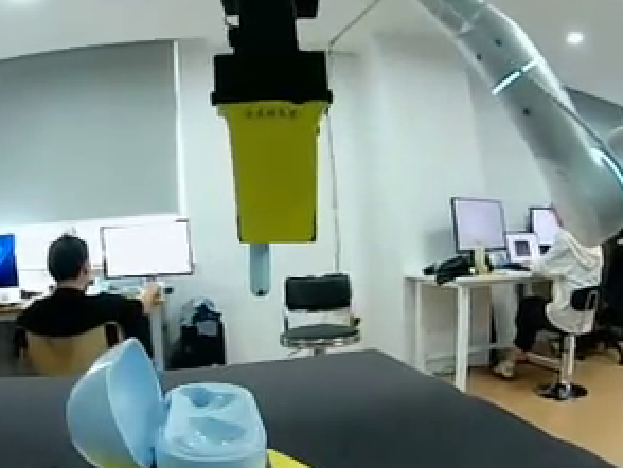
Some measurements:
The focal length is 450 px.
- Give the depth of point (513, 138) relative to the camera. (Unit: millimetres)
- 3324 millimetres
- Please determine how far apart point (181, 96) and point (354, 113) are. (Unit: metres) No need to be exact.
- 1.22 metres
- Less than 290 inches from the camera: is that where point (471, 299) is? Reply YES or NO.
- YES
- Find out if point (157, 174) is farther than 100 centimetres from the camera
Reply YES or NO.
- YES
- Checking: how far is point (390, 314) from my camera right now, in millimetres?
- 2898 millimetres
